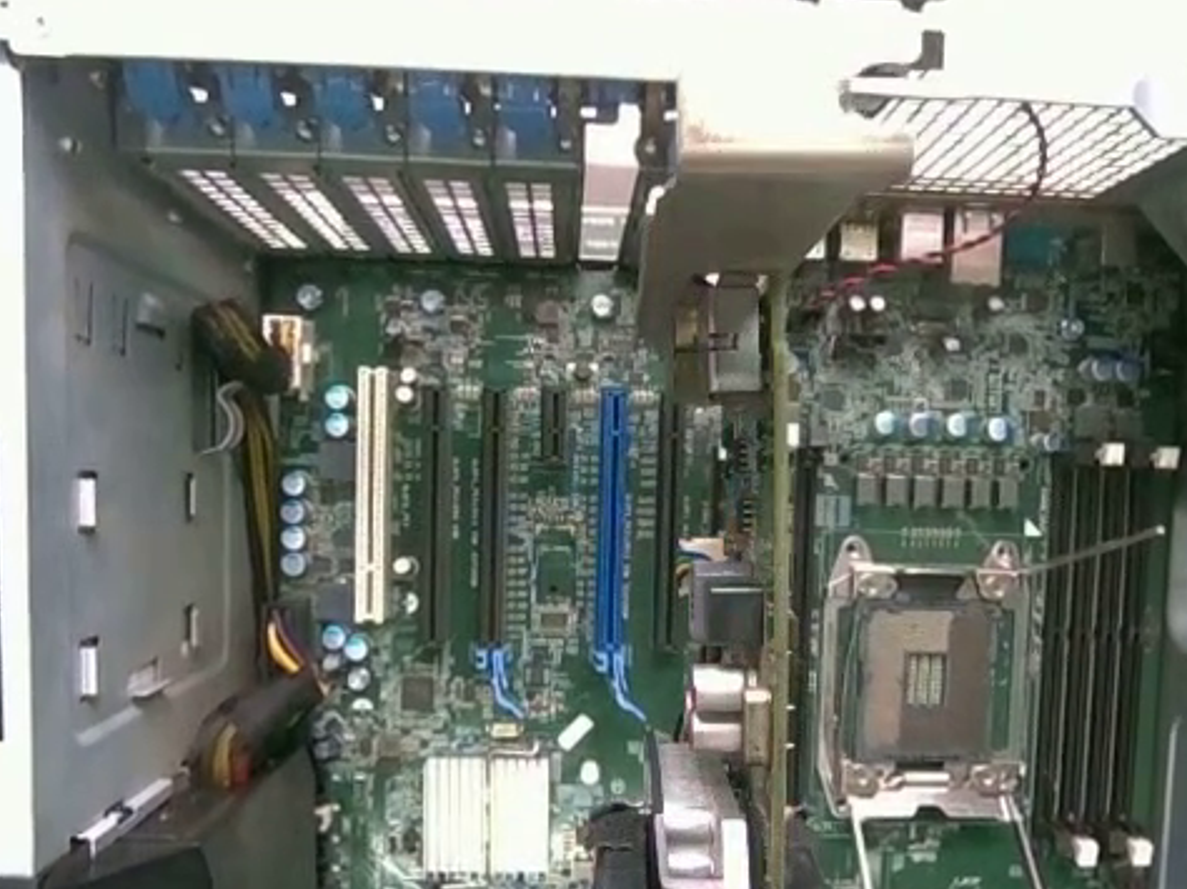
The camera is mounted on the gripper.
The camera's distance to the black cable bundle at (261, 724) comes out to 0.28 m.
